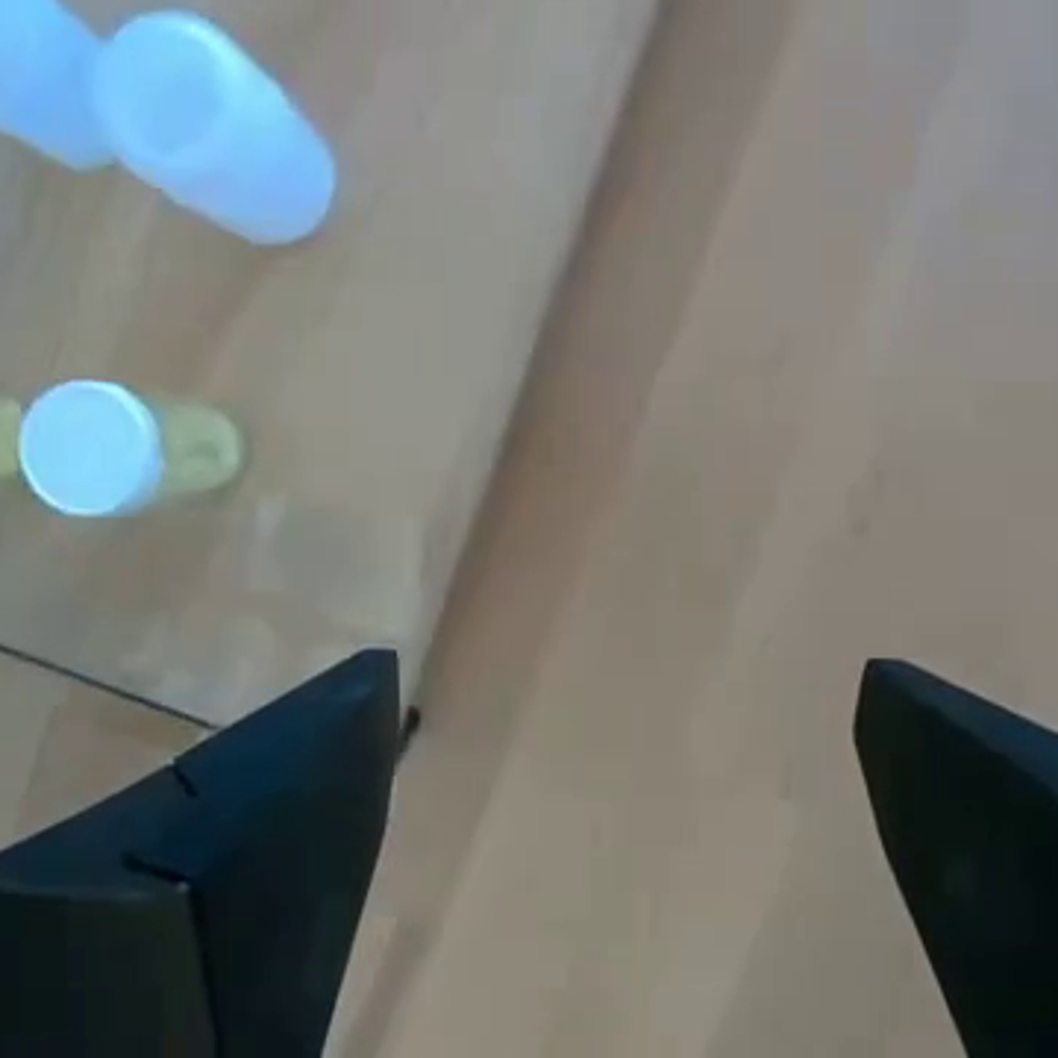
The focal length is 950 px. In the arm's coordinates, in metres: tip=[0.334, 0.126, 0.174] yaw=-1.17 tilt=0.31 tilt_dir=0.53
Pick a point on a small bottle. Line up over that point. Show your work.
Small bottle: pixel (216, 136)
Going straight down, the gripper lands at: (607, 574)
Error right in the image ≈ -0.077 m
Error up in the image ≈ 0.095 m
Image right, in the arm's axes = (cos(yaw), sin(yaw)) = (cos(-1.17), sin(-1.17)) = (0.390, -0.921)
Image up, in the arm's axes = (-sin(yaw), cos(yaw)) = (0.921, 0.390)
Move = error right × image right + error up × image up = -0.077 × (0.390, -0.921) + 0.095 × (0.921, 0.390) = (0.057, 0.108) m
New position = tip + move = (0.334, 0.126) + (0.057, 0.108) = (0.391, 0.234) m
Length of the move = √(0.057² + 0.108²) = 0.122 m
Lined up to begin with (within 0.02 m)? 0.122 ≥ 0.02, so no
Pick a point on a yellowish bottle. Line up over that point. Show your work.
Yellowish bottle: pixel (121, 451)
Going straight down, the gripper lands at: (607, 574)
Error right in the image ≈ -0.097 m
Error up in the image ≈ 0.033 m
Image right, in the arm's axes = (cos(yaw), sin(yaw)) = (cos(-1.17), sin(-1.17)) = (0.390, -0.921)
Image up, in the arm's axes = (-sin(yaw), cos(yaw)) = (0.921, 0.390)
Move = error right × image right + error up × image up = -0.097 × (0.390, -0.921) + 0.033 × (0.921, 0.390) = (-0.007, 0.102) m
New position = tip + move = (0.334, 0.126) + (-0.007, 0.102) = (0.327, 0.228) m
Length of the move = √((-0.007)² + 0.102²) = 0.102 m
Lined up to begin with (within 0.02 m)? 0.102 ≥ 0.02, so no
